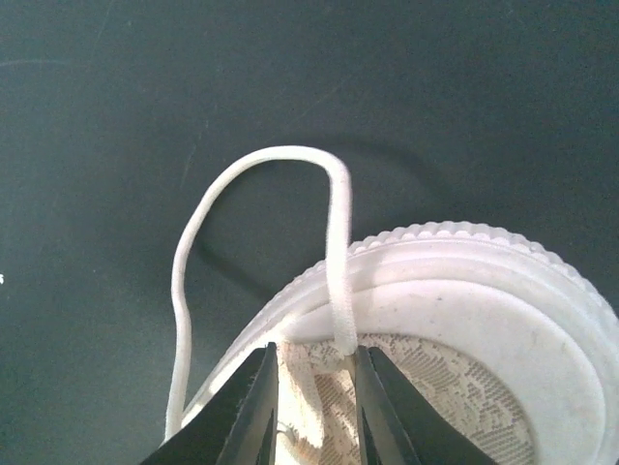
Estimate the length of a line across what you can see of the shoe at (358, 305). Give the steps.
True size ~ 15.4 cm
Endpoints: (174, 305), (608, 305)
Size in the image = 608 - 174 = 434 px
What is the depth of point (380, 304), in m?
0.09
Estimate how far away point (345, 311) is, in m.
0.10
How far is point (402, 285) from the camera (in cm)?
9.4
